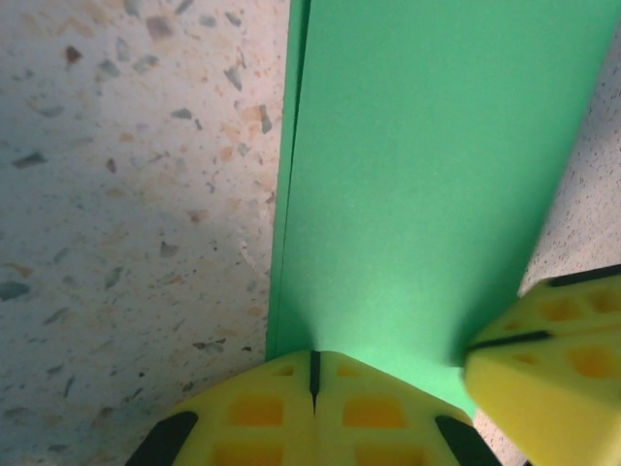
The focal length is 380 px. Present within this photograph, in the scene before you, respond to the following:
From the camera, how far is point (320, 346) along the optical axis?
3.71 inches

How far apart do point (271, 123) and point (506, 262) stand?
0.410ft

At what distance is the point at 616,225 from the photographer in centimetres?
25.9

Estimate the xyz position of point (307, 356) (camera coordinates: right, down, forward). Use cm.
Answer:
(-0.1, 2.8, 8.5)

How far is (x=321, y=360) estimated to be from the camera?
8.3cm

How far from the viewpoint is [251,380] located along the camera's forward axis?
0.242 feet

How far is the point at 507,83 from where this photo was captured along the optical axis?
0.112 m

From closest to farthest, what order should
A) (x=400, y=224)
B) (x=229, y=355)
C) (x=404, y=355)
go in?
(x=229, y=355), (x=400, y=224), (x=404, y=355)

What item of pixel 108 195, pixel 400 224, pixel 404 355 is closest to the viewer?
pixel 108 195

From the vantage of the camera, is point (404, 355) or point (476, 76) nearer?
point (476, 76)

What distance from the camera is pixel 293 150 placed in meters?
0.071

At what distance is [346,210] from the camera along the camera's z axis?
0.085 metres

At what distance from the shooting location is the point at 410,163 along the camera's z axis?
0.094 meters

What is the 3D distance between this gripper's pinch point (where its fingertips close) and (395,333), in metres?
0.032

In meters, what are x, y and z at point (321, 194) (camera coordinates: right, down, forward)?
(0.002, -0.008, 0.079)

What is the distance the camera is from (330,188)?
0.080 metres

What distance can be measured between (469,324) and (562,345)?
0.155ft

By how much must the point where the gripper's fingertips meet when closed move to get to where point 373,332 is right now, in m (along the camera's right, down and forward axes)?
(0.016, -0.006, 0.013)

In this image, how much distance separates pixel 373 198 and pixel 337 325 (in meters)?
0.033

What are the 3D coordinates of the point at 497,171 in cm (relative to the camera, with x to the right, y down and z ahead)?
(6.2, -2.0, 12.4)

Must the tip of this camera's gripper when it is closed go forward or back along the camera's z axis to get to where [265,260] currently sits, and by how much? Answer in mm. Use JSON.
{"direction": "back", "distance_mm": 17}

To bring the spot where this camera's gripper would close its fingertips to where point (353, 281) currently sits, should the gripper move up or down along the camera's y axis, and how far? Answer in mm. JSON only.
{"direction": "up", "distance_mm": 22}

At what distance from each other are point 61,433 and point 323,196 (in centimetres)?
6.2

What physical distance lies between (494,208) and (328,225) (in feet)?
0.254

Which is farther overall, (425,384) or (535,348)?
(425,384)

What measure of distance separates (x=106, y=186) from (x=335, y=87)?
0.146 feet
